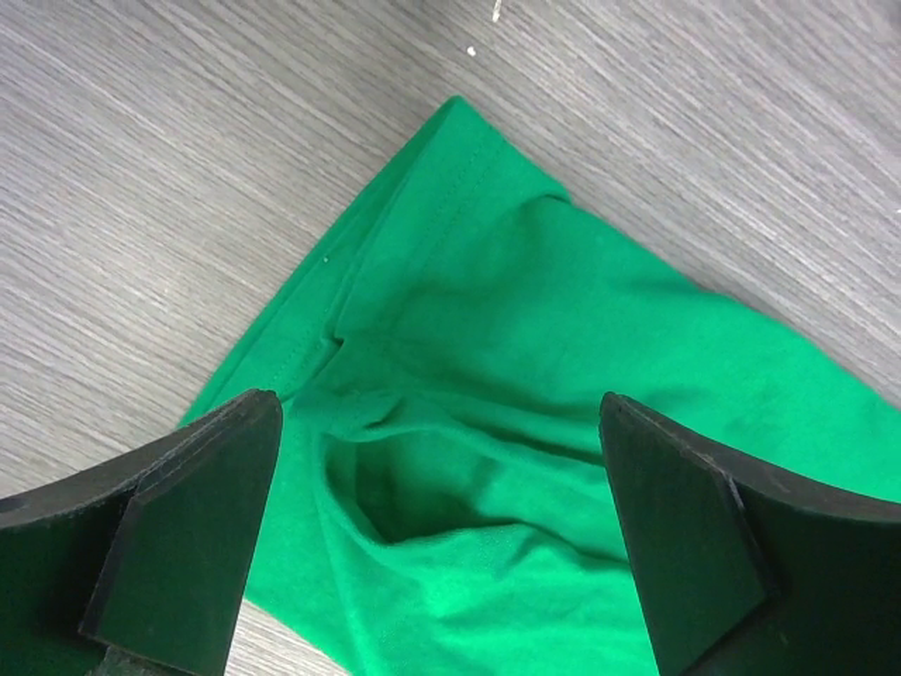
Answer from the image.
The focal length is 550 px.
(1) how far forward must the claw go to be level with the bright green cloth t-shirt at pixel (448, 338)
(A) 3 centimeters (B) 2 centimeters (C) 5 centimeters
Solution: C
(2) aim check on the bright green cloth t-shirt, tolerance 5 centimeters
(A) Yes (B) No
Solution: A
